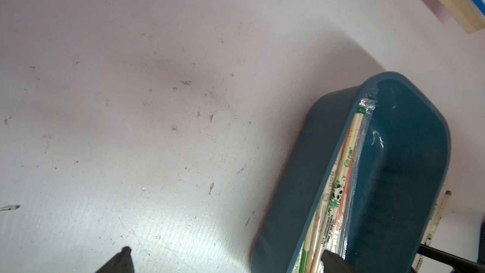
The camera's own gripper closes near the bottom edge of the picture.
* **range to the dark teal storage box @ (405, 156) from gripper tips:** 27.4 cm
